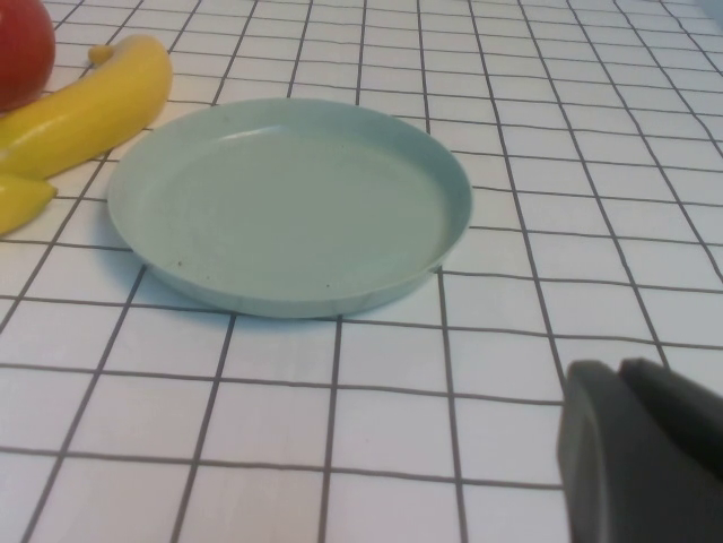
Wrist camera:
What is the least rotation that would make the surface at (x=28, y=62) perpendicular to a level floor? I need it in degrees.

2°

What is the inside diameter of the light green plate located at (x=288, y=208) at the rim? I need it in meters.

0.18 metres

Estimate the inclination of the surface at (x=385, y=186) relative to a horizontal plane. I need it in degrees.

1°

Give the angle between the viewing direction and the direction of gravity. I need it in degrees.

49°

